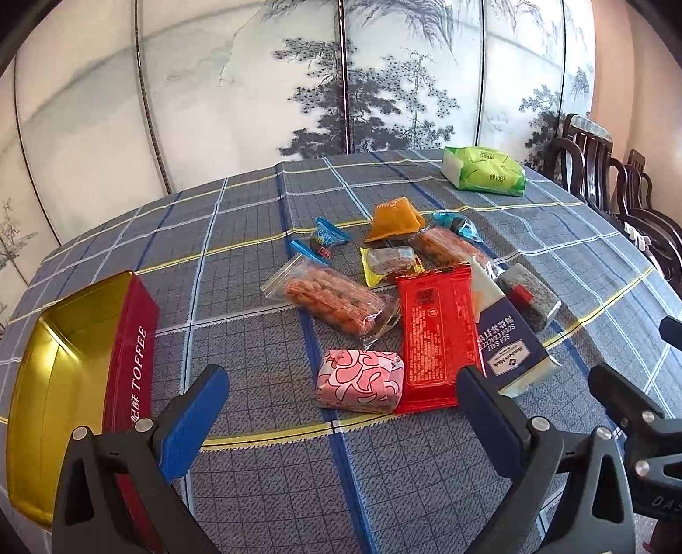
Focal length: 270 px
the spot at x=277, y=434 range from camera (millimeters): 145
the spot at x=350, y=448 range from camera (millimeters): 137
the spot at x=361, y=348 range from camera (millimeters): 179
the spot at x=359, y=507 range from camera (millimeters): 108
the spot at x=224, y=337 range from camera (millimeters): 203
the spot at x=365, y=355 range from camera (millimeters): 158
